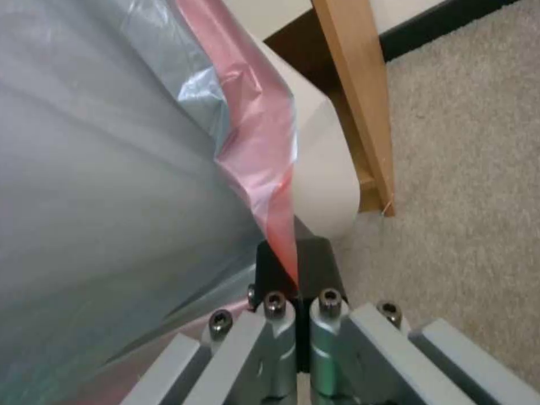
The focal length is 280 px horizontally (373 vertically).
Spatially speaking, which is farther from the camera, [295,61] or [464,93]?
[295,61]

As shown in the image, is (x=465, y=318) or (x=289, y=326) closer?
(x=289, y=326)

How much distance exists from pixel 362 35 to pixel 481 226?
0.274 m

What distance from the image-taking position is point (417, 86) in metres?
0.558

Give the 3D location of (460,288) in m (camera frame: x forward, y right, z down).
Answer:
(0.354, 0.248, 0.084)

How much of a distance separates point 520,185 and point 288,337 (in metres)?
0.439

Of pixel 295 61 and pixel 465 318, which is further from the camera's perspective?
pixel 295 61

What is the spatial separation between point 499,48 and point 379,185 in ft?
1.023

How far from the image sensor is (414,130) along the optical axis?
51.2 centimetres

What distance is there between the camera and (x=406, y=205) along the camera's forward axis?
17.73 inches

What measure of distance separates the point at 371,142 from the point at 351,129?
120mm

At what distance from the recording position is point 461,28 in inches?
22.41

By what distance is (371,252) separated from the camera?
0.445 metres

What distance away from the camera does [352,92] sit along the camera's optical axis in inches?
13.69

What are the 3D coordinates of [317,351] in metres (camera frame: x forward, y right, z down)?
(0.091, 0.016, 0.037)

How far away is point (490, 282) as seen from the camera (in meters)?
0.337

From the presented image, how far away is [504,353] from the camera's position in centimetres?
30.2

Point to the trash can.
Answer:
[323, 169]
